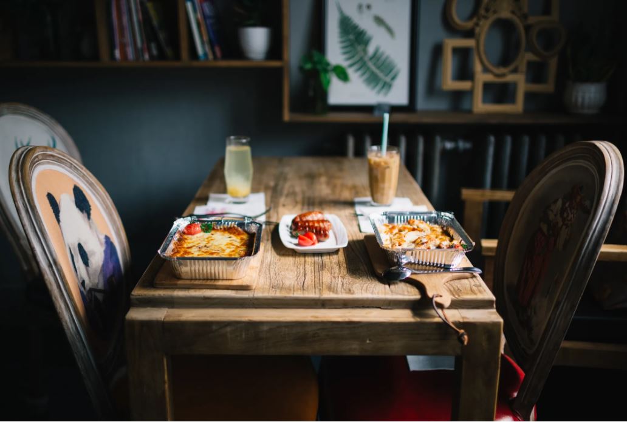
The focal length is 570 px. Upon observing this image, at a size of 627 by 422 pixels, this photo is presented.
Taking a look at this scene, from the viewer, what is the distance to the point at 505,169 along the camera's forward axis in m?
2.74

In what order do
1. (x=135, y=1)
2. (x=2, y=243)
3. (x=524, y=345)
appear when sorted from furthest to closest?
(x=2, y=243), (x=135, y=1), (x=524, y=345)

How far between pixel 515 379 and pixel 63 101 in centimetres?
246

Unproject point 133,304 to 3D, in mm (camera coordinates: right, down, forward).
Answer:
(-328, 170, 1036)

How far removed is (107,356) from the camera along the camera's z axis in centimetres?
124

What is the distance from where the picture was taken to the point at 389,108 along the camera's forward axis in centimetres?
277

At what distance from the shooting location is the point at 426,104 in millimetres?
2834

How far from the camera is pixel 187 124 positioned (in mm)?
2861

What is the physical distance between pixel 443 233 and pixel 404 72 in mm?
1683

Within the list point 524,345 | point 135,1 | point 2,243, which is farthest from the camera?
point 2,243

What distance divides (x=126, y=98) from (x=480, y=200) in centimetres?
177

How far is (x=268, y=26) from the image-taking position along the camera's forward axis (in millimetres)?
2730

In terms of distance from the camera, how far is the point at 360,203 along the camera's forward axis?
5.64ft

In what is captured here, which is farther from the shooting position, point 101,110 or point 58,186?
point 101,110

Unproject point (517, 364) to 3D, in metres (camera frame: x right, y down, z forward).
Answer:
(0.51, 0.38, 1.41)

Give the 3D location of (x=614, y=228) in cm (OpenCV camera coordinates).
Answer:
(99, 6, 188)

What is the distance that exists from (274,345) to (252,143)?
77.5 inches

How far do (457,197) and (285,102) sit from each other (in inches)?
41.2

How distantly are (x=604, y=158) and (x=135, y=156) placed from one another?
7.70ft

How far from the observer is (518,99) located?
2705 millimetres

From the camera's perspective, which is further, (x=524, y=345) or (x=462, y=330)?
(x=524, y=345)

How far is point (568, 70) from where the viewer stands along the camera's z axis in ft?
8.75

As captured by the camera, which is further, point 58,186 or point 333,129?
point 333,129
